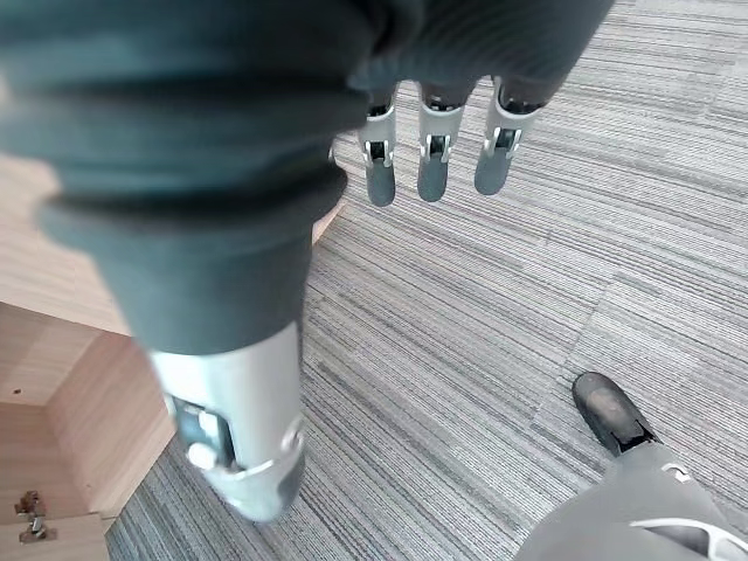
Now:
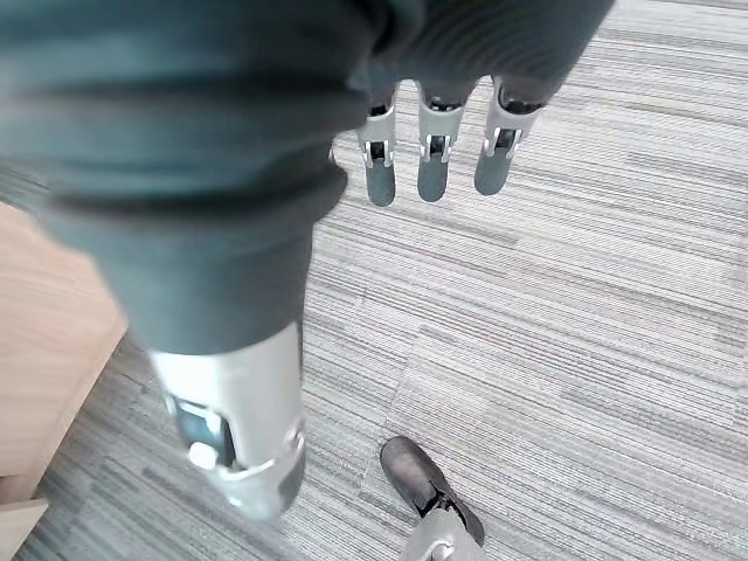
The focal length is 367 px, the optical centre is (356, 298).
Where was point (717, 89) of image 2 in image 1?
out of view
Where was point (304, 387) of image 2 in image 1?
[473, 316]
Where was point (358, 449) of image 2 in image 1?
[532, 383]
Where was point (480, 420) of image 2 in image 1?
[687, 378]
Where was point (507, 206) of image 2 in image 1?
[734, 160]
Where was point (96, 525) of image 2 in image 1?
hidden
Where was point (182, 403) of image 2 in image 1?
on the gripper
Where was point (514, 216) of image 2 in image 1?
[742, 171]
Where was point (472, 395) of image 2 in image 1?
[678, 351]
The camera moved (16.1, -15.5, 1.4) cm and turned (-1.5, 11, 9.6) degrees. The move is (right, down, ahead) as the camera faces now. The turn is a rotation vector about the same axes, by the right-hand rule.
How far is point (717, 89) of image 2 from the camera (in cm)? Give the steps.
In image 1: out of view, so can't triangulate
Depth by eye: about 60.8 cm
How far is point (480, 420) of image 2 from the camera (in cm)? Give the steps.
In image 1: (687, 378)
Lens distortion: small
Corrected for the turn = (687, 378) rotated by (1.5, -11, -9.6) degrees = (583, 315)
Parallax in y = 315 - 420 = -105 px
Pixels from centre = 315 - 298 = 17 px
Depth = (focal length * move down - pixels from centre * move ahead) / parallax = (367 * (-15.5) - 17 * 1.4) / (-105) = (-5688.5 - 23.8) / (-105) = -5712.3 / (-105) = 54.4 cm
